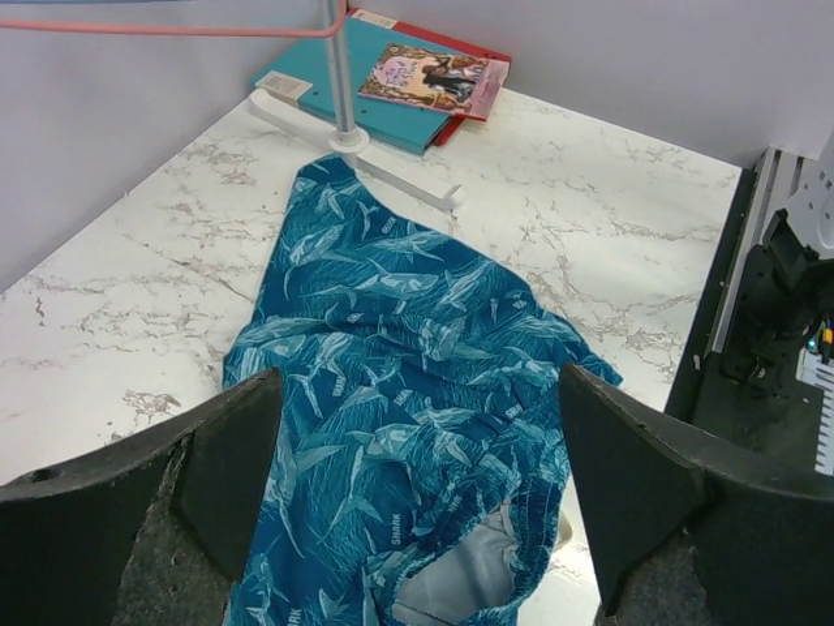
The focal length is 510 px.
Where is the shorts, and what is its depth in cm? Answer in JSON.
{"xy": [391, 352], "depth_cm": 50.6}
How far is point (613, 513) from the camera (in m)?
0.11
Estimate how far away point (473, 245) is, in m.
0.62
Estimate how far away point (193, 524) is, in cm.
9.3
